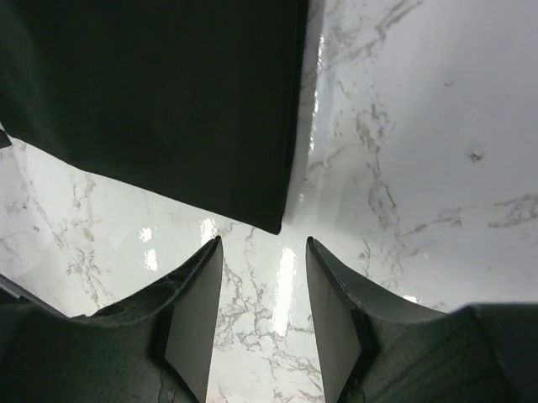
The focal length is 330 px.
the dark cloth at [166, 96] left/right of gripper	left
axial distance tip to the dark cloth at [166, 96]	6.8 cm
